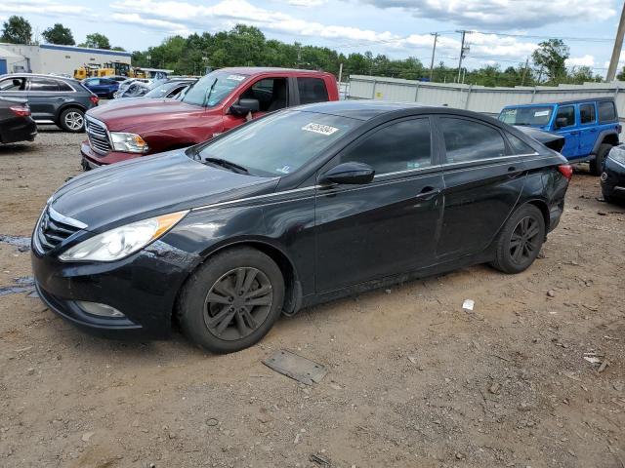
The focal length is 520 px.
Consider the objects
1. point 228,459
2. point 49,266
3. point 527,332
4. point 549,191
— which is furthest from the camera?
point 549,191

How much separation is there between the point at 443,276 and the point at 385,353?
170 cm

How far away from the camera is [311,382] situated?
3.16 metres

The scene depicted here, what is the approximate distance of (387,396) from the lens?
3.08m

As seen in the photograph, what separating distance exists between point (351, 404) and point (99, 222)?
1.81 metres

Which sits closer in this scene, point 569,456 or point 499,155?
point 569,456

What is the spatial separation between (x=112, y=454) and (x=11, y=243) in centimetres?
359

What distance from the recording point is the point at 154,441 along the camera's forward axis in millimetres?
2594

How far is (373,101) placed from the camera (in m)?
4.62

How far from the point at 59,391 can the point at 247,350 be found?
3.70 feet

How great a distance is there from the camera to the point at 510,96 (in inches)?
857

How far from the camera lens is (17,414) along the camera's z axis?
2.72 meters

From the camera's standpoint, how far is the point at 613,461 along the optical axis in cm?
267

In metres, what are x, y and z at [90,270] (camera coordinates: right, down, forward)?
(-1.26, 0.21, 2.95)

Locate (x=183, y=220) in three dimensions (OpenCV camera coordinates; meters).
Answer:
(-0.77, -0.08, 3.07)

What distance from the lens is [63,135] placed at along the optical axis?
48.3 ft

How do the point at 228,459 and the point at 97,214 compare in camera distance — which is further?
the point at 97,214

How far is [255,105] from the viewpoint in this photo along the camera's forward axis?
6988 millimetres

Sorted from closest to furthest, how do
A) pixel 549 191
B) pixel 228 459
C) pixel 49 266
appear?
1. pixel 228 459
2. pixel 49 266
3. pixel 549 191

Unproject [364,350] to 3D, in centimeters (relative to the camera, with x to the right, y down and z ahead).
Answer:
(36, 80, 357)

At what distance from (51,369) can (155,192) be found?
124cm

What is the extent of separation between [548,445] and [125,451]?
7.13 feet

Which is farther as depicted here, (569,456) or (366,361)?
(366,361)
